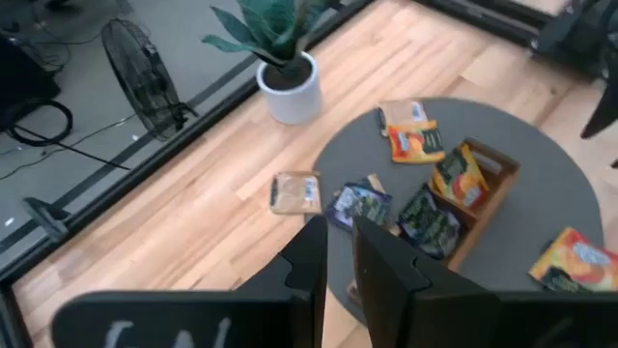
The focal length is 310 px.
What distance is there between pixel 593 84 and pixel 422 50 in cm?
26.2

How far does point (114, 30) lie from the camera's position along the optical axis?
49.72 inches

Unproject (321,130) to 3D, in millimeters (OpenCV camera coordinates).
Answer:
(16, -76, 508)

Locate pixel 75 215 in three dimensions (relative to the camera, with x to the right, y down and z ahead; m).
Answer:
(-0.362, 0.059, 0.476)

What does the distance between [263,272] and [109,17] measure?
2941 mm

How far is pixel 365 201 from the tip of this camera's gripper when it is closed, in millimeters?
318

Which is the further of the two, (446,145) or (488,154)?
(446,145)

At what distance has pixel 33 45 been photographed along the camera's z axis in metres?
2.138

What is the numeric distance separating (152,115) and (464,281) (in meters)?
1.581

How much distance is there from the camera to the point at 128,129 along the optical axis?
5.680 ft

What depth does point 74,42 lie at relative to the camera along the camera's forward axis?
2.210 meters

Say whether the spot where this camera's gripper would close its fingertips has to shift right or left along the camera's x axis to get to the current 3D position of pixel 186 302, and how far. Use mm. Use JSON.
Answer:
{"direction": "left", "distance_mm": 24}

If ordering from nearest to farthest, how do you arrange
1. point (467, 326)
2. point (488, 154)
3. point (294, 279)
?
point (467, 326), point (294, 279), point (488, 154)

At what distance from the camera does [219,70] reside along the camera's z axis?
73.57 inches

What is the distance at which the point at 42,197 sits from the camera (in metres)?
1.604

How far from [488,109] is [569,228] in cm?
20.2

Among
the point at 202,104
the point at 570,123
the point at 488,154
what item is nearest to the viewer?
the point at 488,154

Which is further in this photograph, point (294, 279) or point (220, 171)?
point (220, 171)

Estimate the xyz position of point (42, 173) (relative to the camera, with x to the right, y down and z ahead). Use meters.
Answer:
(-1.461, -0.018, 1.677)

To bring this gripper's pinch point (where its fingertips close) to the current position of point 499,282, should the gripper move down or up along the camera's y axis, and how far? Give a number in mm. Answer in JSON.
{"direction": "down", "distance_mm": 106}

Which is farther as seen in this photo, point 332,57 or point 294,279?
point 332,57

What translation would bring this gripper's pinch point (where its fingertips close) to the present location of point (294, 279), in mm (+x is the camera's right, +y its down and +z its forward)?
(-14, 2, -46)

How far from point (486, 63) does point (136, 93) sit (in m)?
1.396

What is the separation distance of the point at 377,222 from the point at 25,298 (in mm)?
507

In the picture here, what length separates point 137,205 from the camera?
49.1 centimetres

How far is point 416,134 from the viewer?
0.469m

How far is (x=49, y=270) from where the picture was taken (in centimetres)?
45.8
